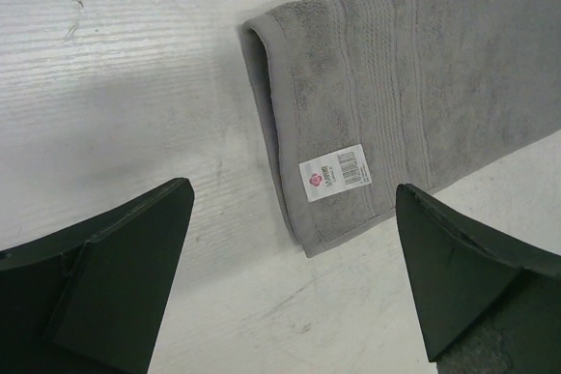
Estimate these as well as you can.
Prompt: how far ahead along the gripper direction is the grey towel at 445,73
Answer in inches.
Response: 7.0 in

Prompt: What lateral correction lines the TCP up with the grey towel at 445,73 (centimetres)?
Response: 12.4 cm right

